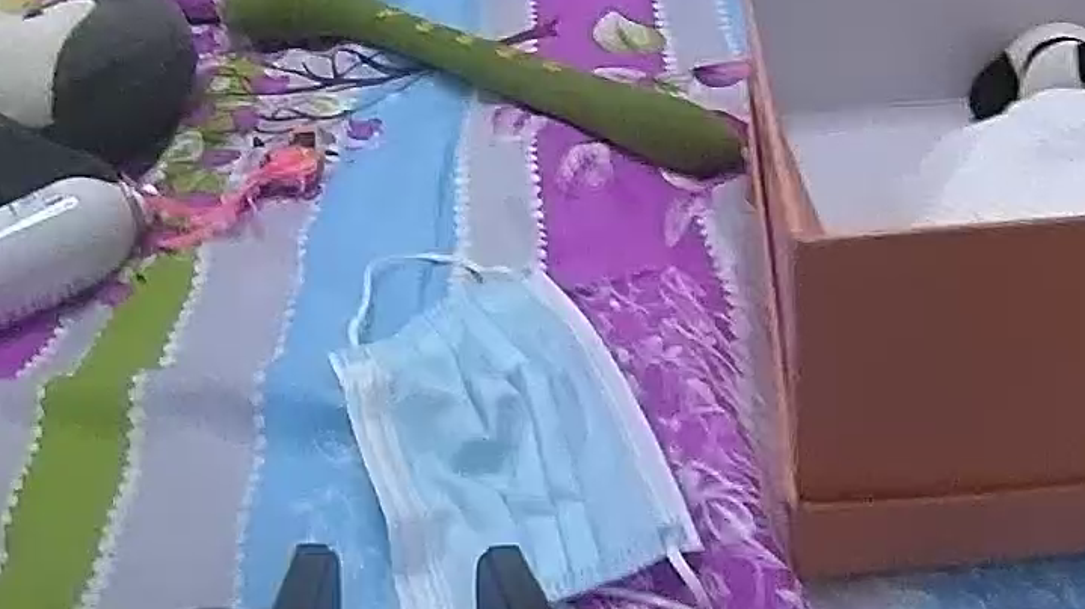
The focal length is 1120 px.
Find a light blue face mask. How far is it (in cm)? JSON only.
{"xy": [501, 424], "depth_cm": 38.9}
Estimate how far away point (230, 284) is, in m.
0.544
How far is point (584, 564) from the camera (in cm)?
33.9
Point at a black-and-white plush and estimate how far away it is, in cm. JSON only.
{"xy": [1046, 56], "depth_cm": 43.4}
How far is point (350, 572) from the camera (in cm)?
36.7
